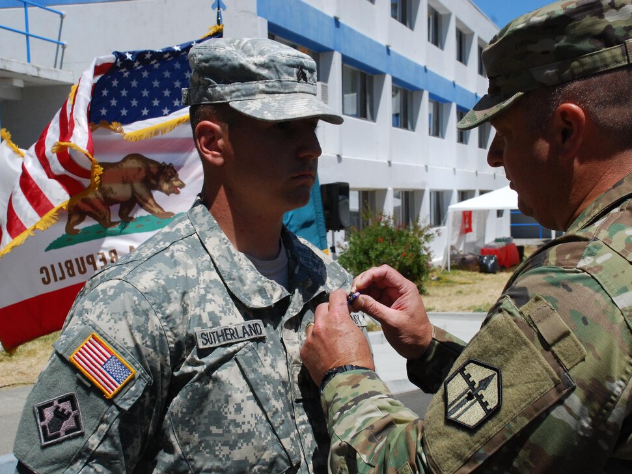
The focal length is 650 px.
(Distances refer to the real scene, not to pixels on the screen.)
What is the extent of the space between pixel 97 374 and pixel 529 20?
1.42 m

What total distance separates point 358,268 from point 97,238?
1012cm

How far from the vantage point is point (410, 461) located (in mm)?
1464

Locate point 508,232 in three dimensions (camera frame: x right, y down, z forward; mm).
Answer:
(9179, -234, 31133)

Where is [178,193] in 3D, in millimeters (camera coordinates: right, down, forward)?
(-1145, -359, 5409)

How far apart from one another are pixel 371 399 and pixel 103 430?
699mm

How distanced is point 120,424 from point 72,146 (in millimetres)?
3287

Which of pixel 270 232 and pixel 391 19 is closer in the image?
pixel 270 232

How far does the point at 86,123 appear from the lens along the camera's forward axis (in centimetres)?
484

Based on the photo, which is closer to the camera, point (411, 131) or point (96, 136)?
point (96, 136)

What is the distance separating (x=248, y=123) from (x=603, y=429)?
4.52 ft

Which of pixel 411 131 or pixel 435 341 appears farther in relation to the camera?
pixel 411 131

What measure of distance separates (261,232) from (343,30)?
1388 cm

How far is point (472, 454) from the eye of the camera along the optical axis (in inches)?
54.3

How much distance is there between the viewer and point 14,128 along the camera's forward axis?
12.1 m

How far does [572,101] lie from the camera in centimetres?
158

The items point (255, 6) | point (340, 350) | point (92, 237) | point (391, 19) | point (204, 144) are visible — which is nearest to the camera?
point (340, 350)

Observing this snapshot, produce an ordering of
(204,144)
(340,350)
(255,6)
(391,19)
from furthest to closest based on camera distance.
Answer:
(391,19)
(255,6)
(204,144)
(340,350)

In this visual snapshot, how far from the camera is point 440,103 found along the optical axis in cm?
2385

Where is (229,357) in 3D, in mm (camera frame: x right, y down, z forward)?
(-251, 349, 1892)

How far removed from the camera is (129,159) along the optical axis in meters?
5.33

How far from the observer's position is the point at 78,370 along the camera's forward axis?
5.60 feet

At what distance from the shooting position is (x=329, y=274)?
2394 millimetres
